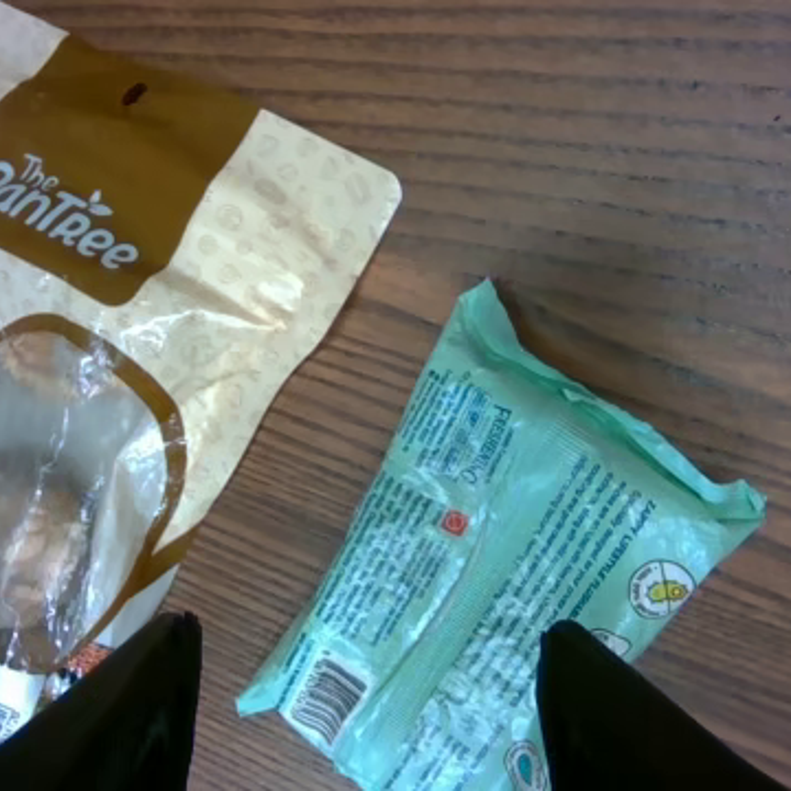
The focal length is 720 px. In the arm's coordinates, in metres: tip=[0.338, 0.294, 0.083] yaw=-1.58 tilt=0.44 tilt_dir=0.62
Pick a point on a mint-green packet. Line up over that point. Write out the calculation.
Mint-green packet: pixel (543, 517)
Going straight down, the gripper lands at: (454, 527)
Offset right in the image ≈ 0.019 m
Offset up in the image ≈ 0.005 m
Image right, in the arm's axes = (cos(yaw), sin(yaw)) = (cos(-1.58), sin(-1.58)) = (-0.009, -1.000)
Image up, in the arm's axes = (-sin(yaw), cos(yaw)) = (1.000, -0.009)
Move = offset right × image right + offset up × image up = 0.019 × (-0.009, -1.000) + 0.005 × (1.000, -0.009) = (0.005, -0.019) m
Goal = tip + move = (0.338, 0.294) + (0.005, -0.019) = (0.343, 0.275) m
Length of the move = √(0.005² + (-0.019)²) = 0.01965 m
Already lined up (within 0.02 m)? 0.01965 < 0.02, so yes
